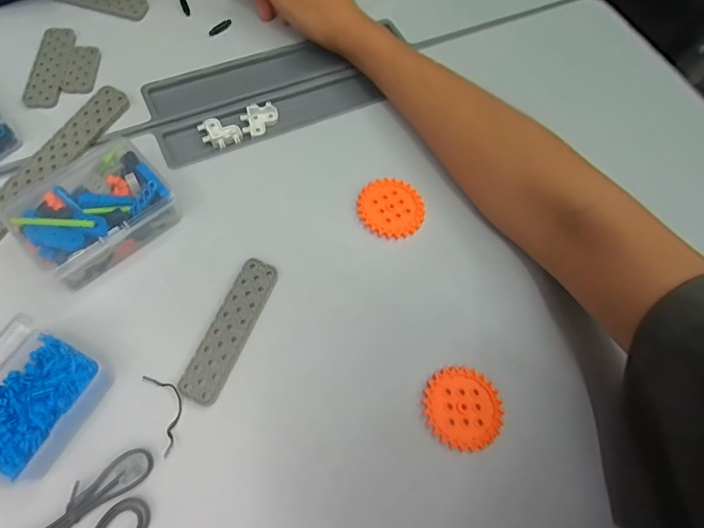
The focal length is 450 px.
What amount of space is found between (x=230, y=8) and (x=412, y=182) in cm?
24.6

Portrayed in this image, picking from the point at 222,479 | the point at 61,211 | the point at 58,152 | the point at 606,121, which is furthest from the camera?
the point at 606,121

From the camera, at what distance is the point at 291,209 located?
33.7 centimetres

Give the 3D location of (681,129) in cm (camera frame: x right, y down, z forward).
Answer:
(34.3, -14.2, 50.3)

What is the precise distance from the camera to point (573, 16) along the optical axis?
1.768 ft

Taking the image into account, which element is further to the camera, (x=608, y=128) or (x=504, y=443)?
(x=608, y=128)

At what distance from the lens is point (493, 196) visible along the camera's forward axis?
0.331 m

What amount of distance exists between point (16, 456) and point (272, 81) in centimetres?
32.4

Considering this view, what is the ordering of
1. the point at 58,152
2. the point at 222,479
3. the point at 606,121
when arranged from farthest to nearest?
1. the point at 606,121
2. the point at 58,152
3. the point at 222,479

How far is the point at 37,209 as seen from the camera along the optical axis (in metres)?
0.274

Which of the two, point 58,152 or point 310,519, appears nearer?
point 310,519

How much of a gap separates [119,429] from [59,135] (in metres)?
0.224

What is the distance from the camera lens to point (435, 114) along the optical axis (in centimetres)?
34.4

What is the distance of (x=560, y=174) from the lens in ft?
0.989

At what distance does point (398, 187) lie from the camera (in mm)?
350

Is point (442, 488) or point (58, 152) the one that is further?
point (58, 152)

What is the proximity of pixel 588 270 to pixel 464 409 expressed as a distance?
11.5cm

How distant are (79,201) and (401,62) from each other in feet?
0.852

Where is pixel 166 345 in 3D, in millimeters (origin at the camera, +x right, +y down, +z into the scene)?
(-118, 52, 275)

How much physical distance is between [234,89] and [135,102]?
0.082 m

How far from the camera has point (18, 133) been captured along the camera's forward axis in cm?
32.0

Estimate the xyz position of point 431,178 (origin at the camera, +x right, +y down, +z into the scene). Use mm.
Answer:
(62, -68, 362)

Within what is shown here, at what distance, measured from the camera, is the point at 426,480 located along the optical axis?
273 mm
